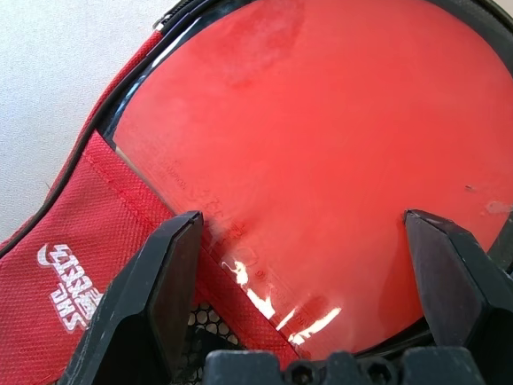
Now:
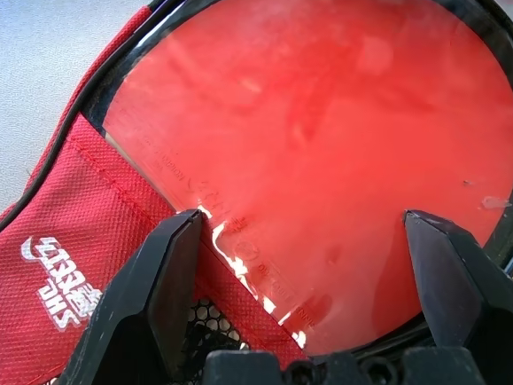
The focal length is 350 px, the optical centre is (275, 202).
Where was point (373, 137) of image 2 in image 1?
[375, 143]
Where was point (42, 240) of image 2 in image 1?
[55, 247]
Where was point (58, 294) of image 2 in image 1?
[68, 297]
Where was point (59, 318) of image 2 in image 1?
[68, 320]
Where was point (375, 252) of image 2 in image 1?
[377, 257]
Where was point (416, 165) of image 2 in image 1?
[420, 169]
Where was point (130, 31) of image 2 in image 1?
[143, 54]
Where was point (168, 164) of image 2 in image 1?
[176, 175]
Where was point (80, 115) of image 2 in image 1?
[95, 132]
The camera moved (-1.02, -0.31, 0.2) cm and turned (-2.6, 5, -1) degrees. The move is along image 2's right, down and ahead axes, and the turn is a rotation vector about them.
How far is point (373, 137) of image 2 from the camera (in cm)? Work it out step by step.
Same point in image 1: (375, 143)
Lens distortion: small
Corrected for the turn = (375, 143) rotated by (2.6, -5, 1) degrees = (345, 129)
Parallax in x = 345 − 373 = -28 px
Pixels from centre = 345 − 275 = 70 px
Depth = (focal length × move right − pixels from centre × move ahead) ÷ parallax = (350 × (-1.02) − 70 × 0.2) ÷ (-28) = (-357 − 14) ÷ (-28) = -371 ÷ (-28) = 13.2 cm
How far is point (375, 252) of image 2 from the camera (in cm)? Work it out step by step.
Same point in image 1: (377, 257)
Lens distortion: small
Corrected for the turn = (377, 257) rotated by (2.6, -5, 1) degrees = (343, 241)
Parallax in x = 343 − 375 = -32 px
Pixels from centre = 343 − 275 = 68 px
Depth = (focal length × move right − pixels from centre × move ahead) ÷ parallax = (350 × (-1.02) − 68 × 0.2) ÷ (-32) = (-357 − 13.6) ÷ (-32) = -370.6 ÷ (-32) = 11.6 cm
